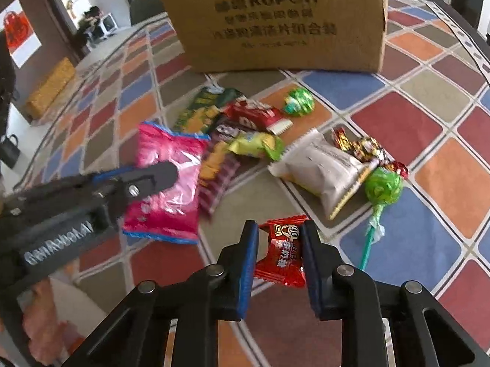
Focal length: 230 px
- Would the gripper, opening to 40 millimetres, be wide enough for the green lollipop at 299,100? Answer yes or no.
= yes
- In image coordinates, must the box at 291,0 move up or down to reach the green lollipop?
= down
